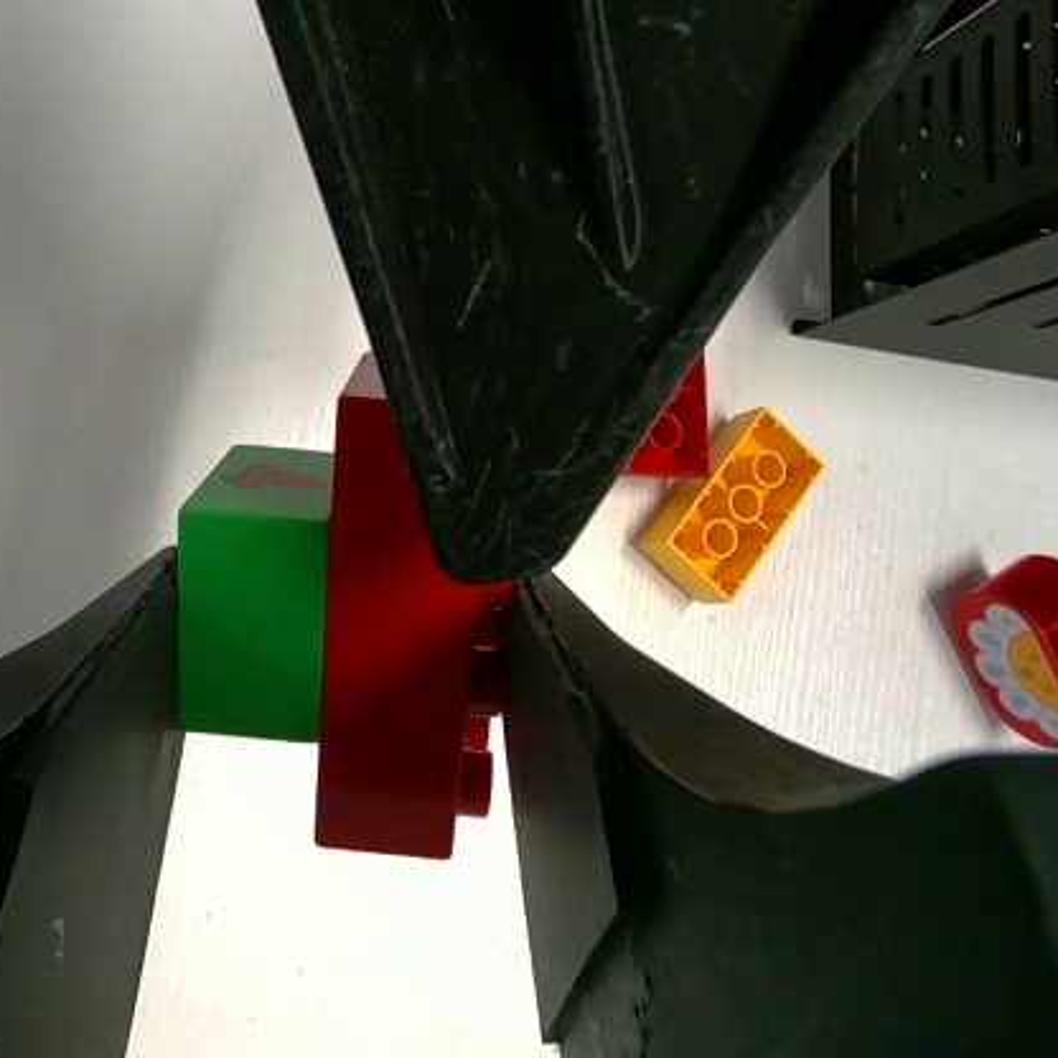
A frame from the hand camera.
length the green brick at (255, 593) please
Use cm. Round it.
roughly 4 cm
In this picture, how far from the camera is the red brick at (403, 677), in cm? Round it.
roughly 13 cm
I need the width of the green brick at (255, 593). Use cm. Round it.
roughly 2 cm
